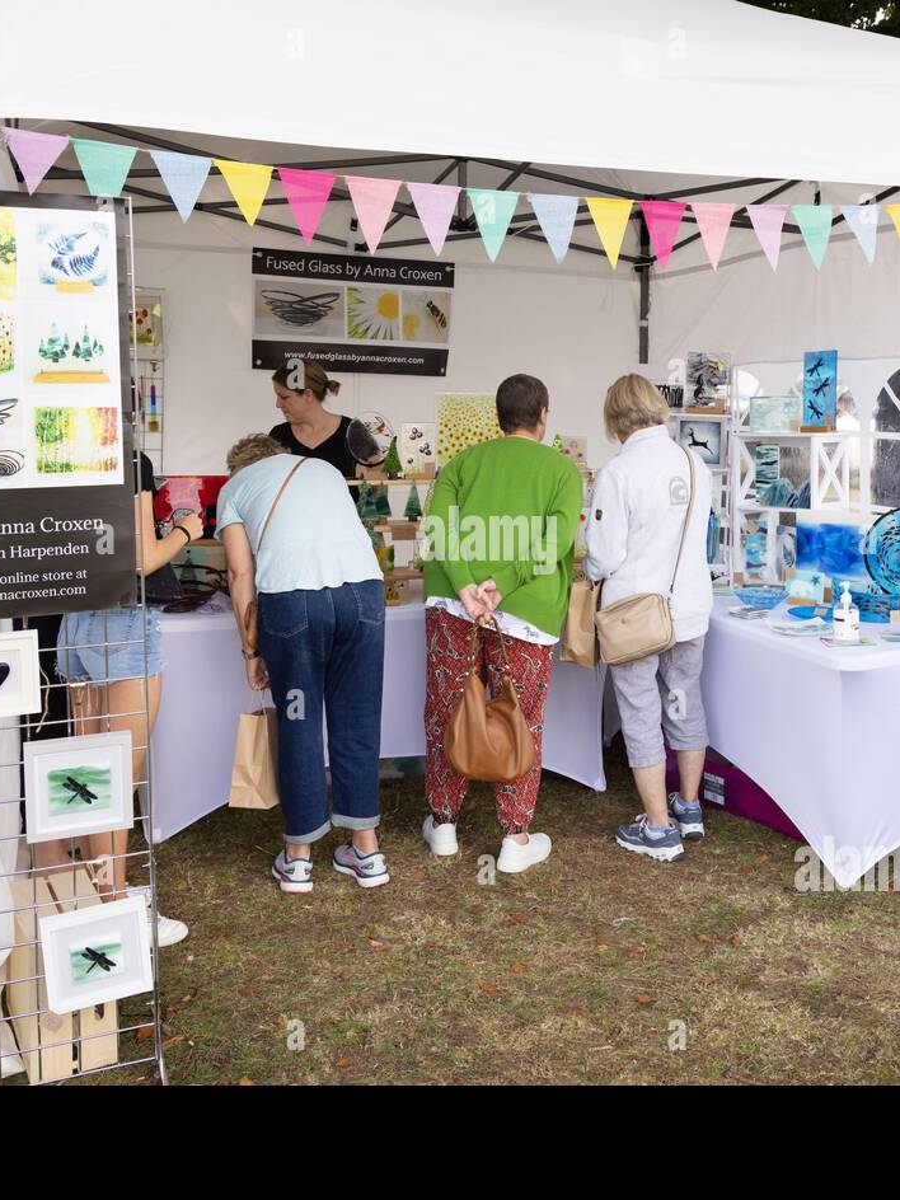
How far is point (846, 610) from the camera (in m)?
3.719
